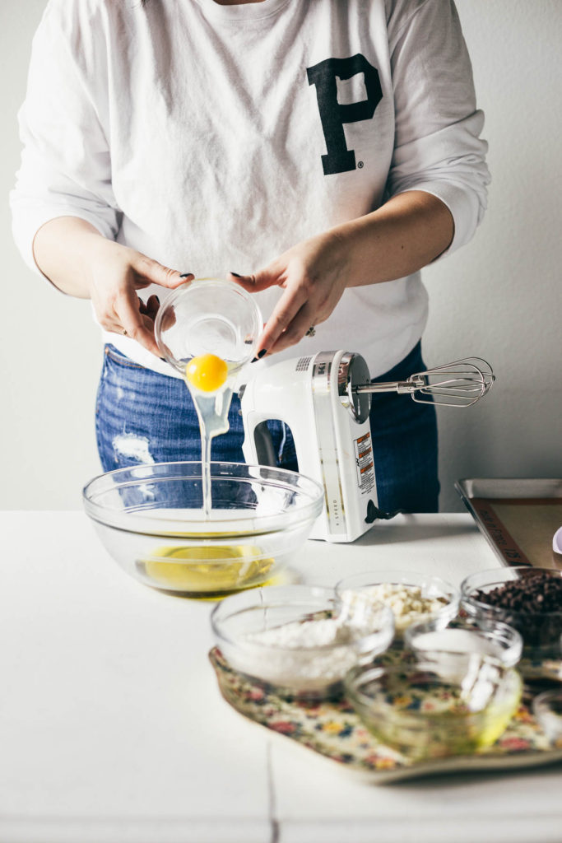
Prompt: Estimate the distance that separates the blue denim jeans seen at <174, 429> and the large glass mixing bowl seen at <195, 541>. In meters, please. A rough figure will do. Number only.
Response: 0.4

Prompt: Estimate the distance that separates the surface at <76, 144> and the white hand mixer seen at <342, 424>. In meters, please. A rough figure will do. Number only.
Response: 0.5

Prompt: Estimate the distance that separates the surface at <141, 208> and the surface at <215, 148>. In meters, please. A rough figure will do. Number only.
Response: 0.1

